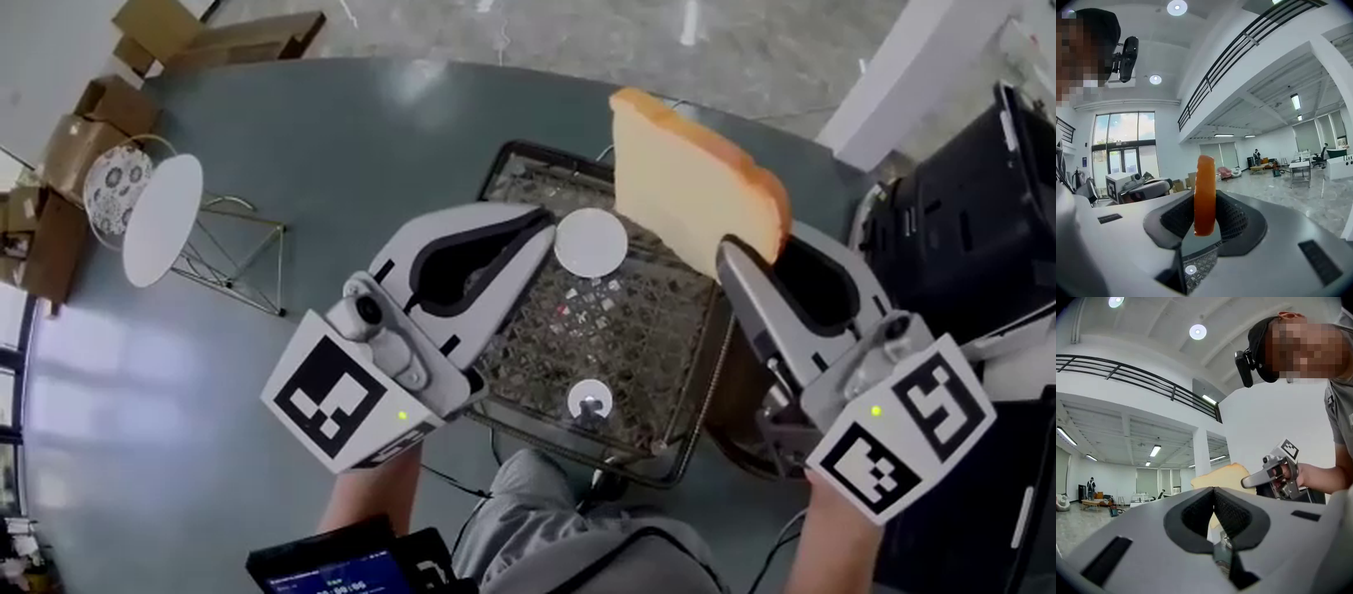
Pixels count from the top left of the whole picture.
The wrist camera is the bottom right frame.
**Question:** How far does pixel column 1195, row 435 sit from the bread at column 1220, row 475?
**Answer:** Around 5.9 feet.

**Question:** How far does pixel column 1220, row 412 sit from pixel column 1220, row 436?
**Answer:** Around 3.6 feet.

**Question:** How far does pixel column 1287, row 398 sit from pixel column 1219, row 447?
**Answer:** Around 10.7 feet.

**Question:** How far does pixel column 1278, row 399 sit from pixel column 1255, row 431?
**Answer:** Around 3.2 feet.

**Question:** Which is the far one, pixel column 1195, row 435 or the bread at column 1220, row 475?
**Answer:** Pixel column 1195, row 435.

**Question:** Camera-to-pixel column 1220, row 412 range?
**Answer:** Around 9.7 feet.

